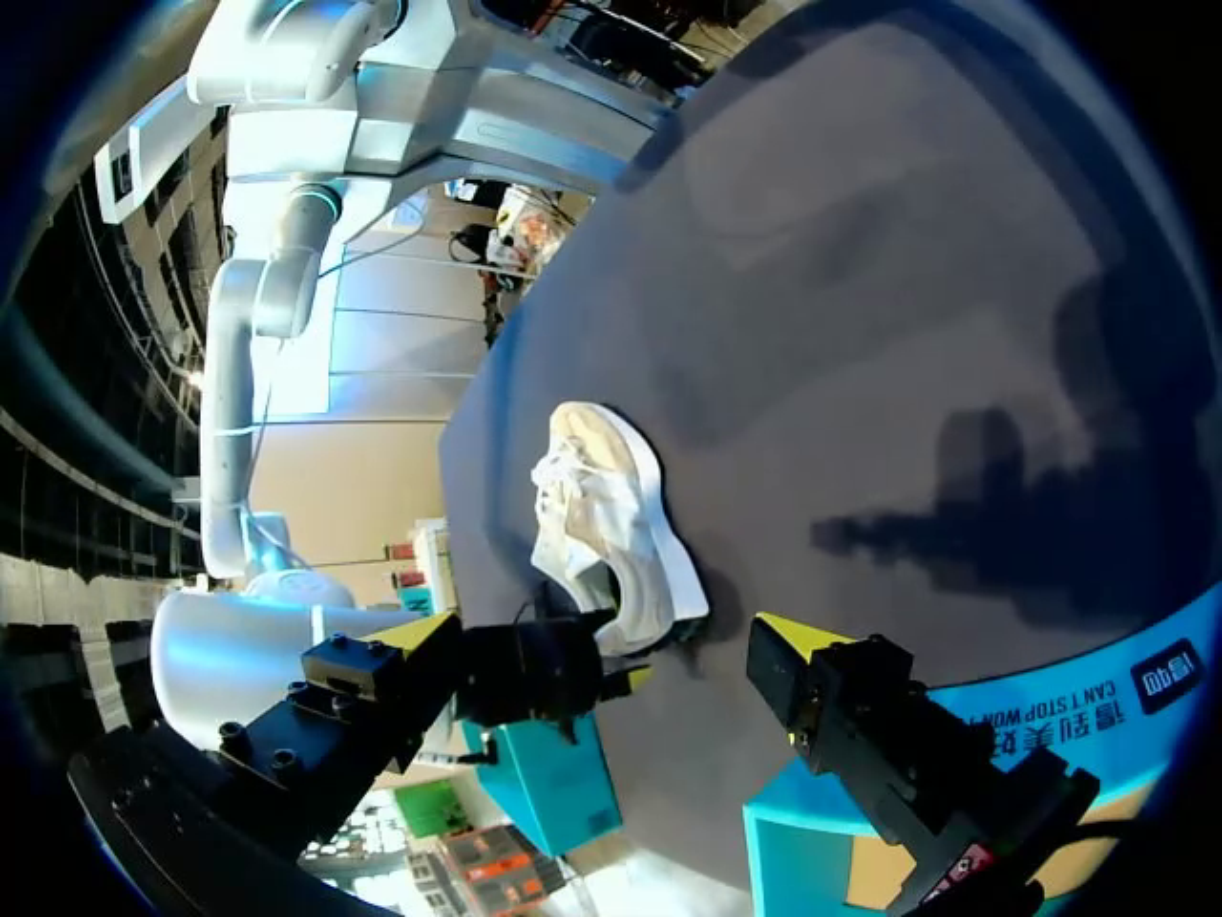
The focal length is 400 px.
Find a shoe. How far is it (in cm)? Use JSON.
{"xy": [600, 511], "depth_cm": 35.0}
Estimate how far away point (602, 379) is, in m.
0.489
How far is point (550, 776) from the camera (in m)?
0.459
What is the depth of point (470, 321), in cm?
266.6
